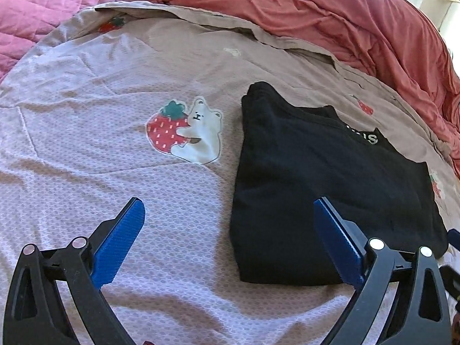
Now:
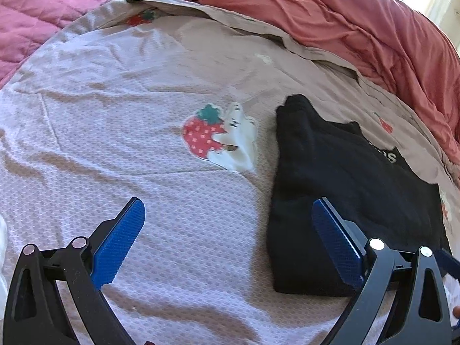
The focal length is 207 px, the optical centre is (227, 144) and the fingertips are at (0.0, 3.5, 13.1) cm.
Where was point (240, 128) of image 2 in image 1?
[204, 120]
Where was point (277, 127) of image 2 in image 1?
[243, 117]
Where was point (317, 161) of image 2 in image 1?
[284, 147]
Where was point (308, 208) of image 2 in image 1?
[273, 194]
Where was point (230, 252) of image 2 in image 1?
[193, 242]
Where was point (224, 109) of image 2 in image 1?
[188, 104]
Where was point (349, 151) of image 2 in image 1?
[322, 135]
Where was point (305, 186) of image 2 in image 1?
[270, 172]
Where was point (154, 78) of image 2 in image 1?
[122, 81]
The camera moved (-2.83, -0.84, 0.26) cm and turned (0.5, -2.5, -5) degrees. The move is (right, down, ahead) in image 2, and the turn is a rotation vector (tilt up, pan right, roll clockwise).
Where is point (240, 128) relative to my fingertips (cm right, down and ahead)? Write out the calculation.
In image 1: (204, 120)
Lens distortion: small
Without the rotation = (204, 120) rotated by (-0.5, 2.5, 5) degrees = (215, 120)
Shift in x = 215 - 240 = -25 px
Pixels from centre = 215 - 227 = -12 px
Depth = (focal length · move right - pixels from centre · move ahead) / shift = (207 · (-2.83) - (-12) · 0.26) / (-25) = (-585.81 - (-3.12)) / (-25) = -582.69 / (-25) = 23.3 cm
Right of the camera = (x - centre x) · depth / focal length = (240 - 227) · 23.3 / 207 = 1.5 cm
Down from the camera = (y - centre y) · depth / focal length = (128 - 144) · 23.3 / 207 = -1.8 cm
Offset = (right, down, depth) - fingertips = (1.5, -1.8, 23.3) - (0.0, 3.5, 13.1) = (1.5, -5.3, 10.2) cm
Between the fingers? no
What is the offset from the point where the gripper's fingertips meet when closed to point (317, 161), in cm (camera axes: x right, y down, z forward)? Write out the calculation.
In image 1: (284, 147)
Lens distortion: too large to triangulate
Depth by eye ≈ 20.2 cm
Right of the camera ≈ 9.5 cm
Down from the camera ≈ 1.8 cm
Offset = (right, down, depth) - fingertips = (9.5, 1.8, 20.2) - (0.0, 3.5, 13.1) = (9.5, -1.7, 7.1) cm
Between the fingers? no
